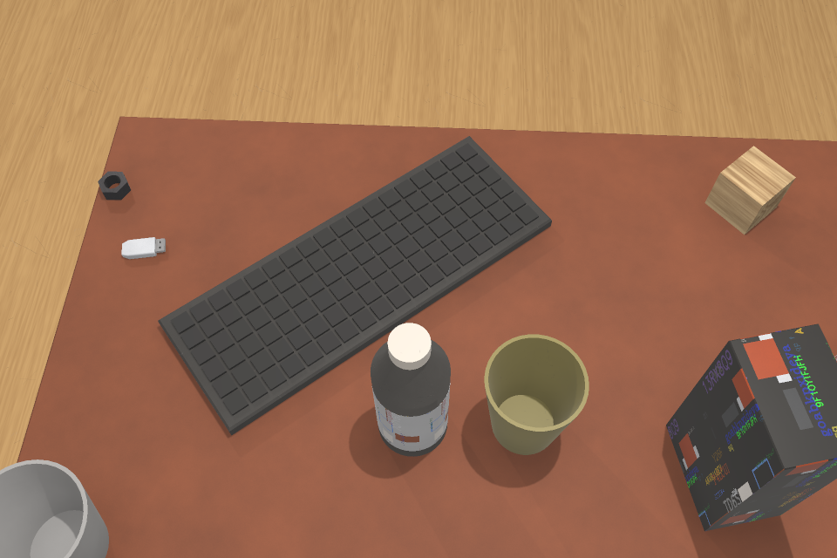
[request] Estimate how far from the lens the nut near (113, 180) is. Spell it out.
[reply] Eighty-three centimetres.
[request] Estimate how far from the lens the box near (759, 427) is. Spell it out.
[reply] Fifty-four centimetres.
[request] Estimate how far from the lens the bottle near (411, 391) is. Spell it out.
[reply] Fifty-nine centimetres.
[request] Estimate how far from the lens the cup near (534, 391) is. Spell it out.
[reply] Seventy-one centimetres.
